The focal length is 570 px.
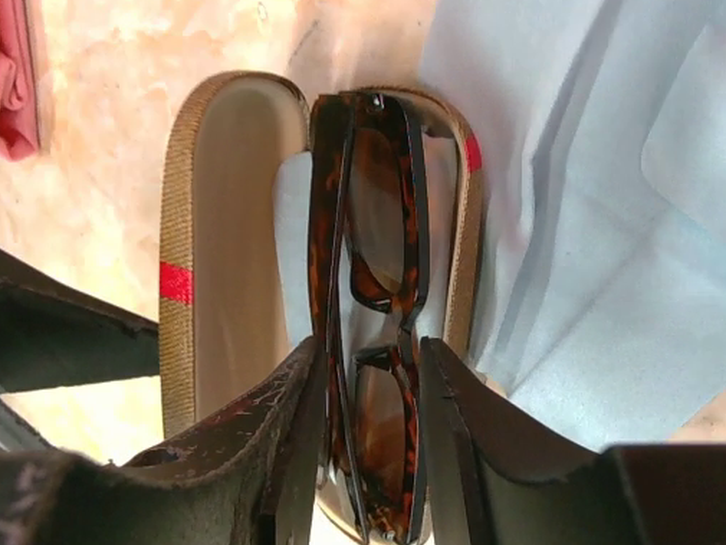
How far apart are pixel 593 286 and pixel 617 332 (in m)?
0.015

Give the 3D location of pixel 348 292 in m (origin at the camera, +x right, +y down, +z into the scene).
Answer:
(-0.004, 0.006, 0.170)

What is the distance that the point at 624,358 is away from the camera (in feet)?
0.521

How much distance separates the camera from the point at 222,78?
0.145m

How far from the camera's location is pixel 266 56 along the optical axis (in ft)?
0.682

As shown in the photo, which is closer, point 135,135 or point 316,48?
point 316,48

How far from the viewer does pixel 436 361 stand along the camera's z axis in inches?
4.80

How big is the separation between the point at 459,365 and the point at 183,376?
75mm

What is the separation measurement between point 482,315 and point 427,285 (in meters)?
0.032

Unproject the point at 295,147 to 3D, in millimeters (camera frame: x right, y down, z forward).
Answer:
(-21, -39, 175)

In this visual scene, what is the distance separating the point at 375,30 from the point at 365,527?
6.25 inches

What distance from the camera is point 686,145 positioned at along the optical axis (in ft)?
0.437

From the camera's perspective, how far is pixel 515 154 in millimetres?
163

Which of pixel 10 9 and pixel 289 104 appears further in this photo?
pixel 10 9

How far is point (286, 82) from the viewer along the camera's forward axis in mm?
168

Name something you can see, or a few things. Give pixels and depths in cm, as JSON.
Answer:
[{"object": "light blue cloth", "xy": [620, 166], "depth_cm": 14.7}, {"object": "open brown plaid case", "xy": [224, 237], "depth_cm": 15.3}, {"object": "slim reddish-brown sunglasses", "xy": [378, 207], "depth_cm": 16.2}]

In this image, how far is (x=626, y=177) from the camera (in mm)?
147

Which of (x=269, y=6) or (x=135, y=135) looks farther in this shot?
(x=135, y=135)
